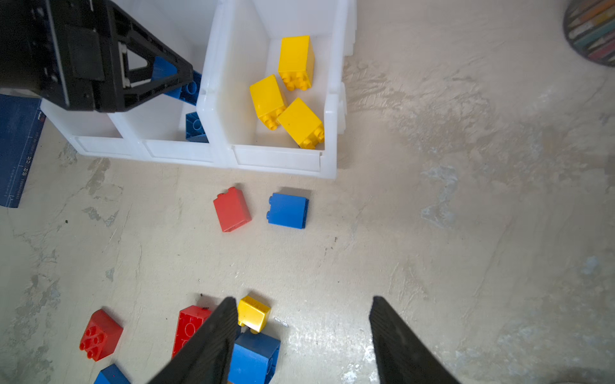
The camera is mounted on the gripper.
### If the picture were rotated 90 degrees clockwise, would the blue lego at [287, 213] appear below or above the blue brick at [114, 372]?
below

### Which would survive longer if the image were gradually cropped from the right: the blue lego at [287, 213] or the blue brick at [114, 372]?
the blue brick

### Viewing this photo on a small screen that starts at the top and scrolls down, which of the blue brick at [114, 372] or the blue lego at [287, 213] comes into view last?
the blue brick

